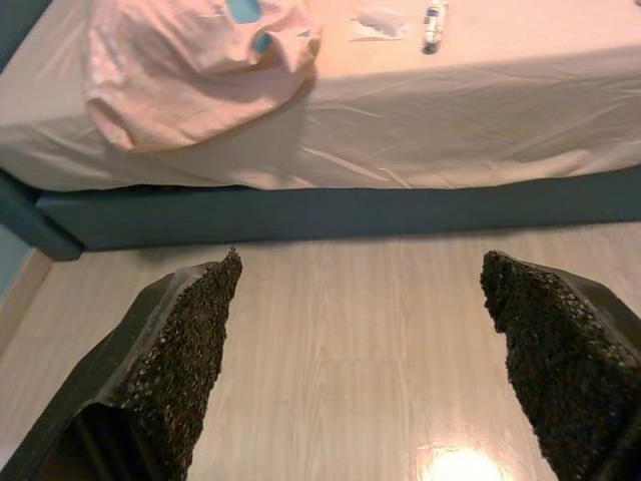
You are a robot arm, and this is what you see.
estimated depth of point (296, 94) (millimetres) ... 686
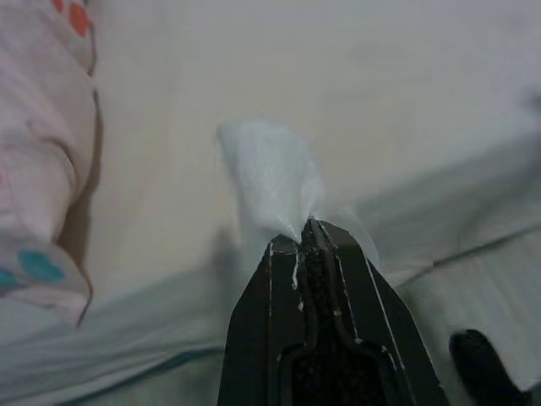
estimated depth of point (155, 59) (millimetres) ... 373
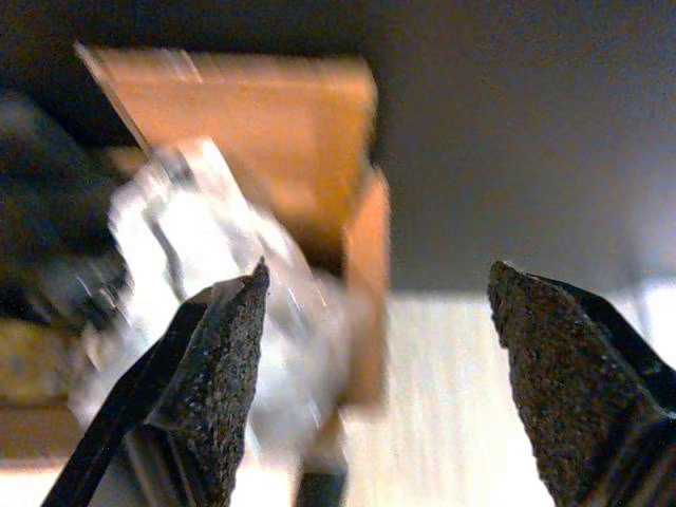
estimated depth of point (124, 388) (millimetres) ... 69
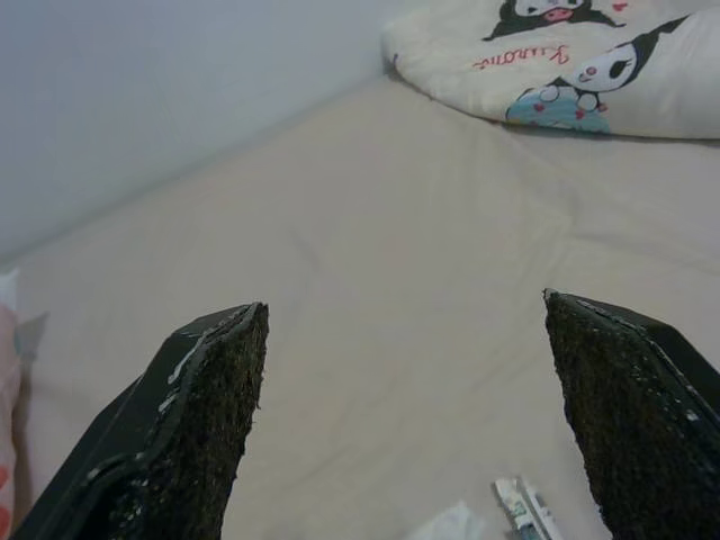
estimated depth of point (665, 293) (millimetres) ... 438
